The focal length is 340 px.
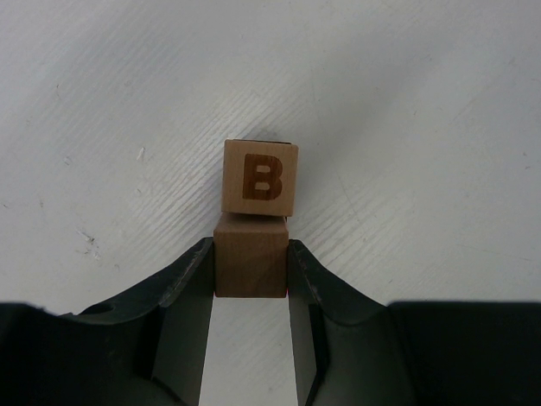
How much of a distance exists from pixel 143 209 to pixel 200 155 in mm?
46

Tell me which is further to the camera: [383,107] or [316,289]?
[383,107]

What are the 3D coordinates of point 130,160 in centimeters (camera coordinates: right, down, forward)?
(-8.0, -2.4, 19.1)

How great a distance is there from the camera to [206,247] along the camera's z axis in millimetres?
131

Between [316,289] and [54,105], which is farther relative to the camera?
[54,105]

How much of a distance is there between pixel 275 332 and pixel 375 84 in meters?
0.159

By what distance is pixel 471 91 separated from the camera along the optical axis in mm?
195

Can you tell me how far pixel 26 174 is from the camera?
18.9 centimetres

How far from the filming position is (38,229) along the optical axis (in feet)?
0.634

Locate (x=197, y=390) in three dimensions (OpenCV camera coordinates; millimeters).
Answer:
(-24, 62, 110)

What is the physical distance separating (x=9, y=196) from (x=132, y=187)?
71 millimetres

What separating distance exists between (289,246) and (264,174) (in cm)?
3.0

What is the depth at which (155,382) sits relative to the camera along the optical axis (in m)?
0.068

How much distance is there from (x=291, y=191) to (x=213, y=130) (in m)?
0.076

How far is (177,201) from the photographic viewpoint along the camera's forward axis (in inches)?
7.68

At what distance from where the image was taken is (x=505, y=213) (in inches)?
8.09

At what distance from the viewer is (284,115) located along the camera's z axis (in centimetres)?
19.2

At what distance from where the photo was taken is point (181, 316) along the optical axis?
0.088 m

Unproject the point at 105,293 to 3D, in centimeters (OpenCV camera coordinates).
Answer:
(-10.0, 5.5, 20.0)

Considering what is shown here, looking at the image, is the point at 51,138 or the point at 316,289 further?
the point at 51,138

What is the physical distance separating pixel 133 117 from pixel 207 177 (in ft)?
0.174
